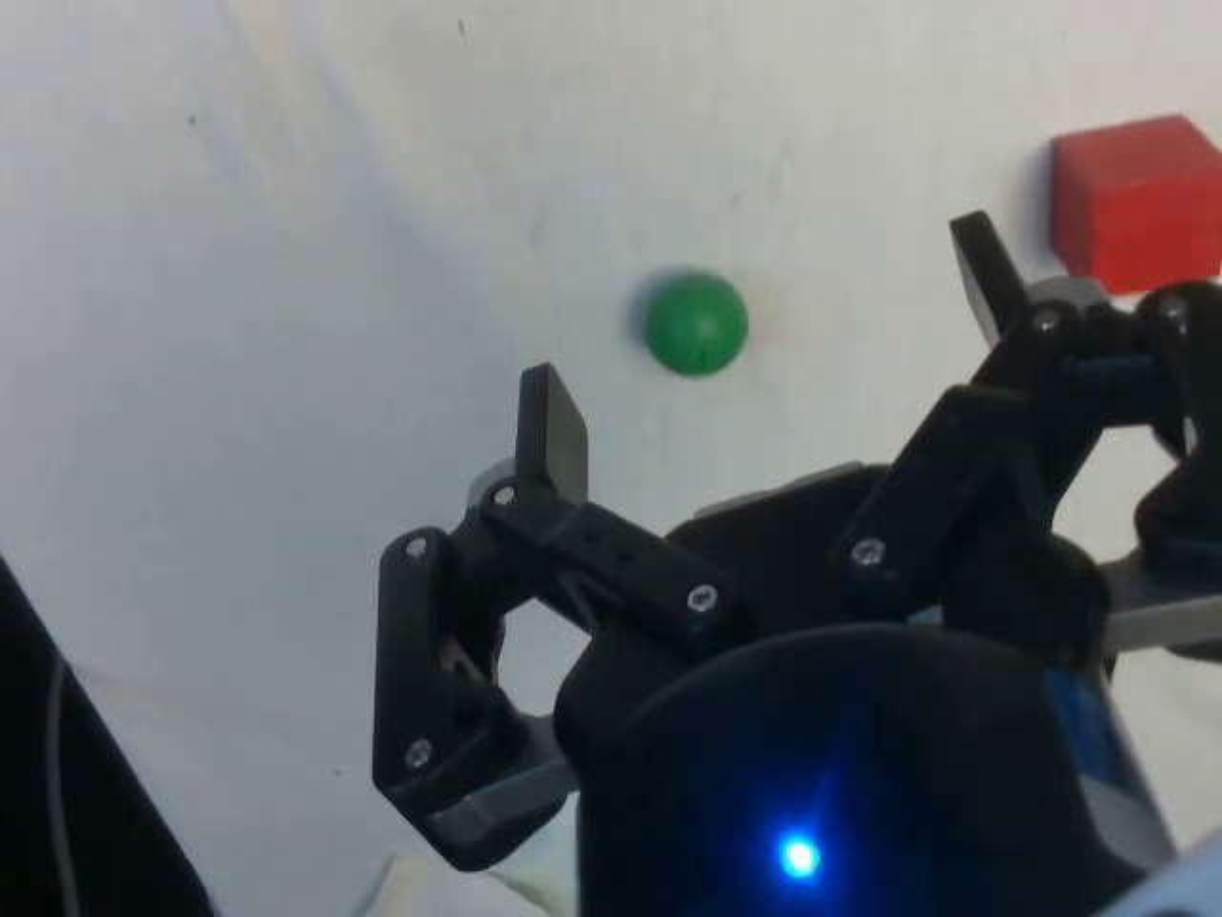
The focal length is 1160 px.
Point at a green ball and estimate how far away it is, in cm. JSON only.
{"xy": [694, 321], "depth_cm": 46.8}
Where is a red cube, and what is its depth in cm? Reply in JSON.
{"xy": [1140, 191], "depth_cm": 42.3}
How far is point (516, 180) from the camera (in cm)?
46.8
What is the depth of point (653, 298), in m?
0.501
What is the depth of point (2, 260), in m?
0.491
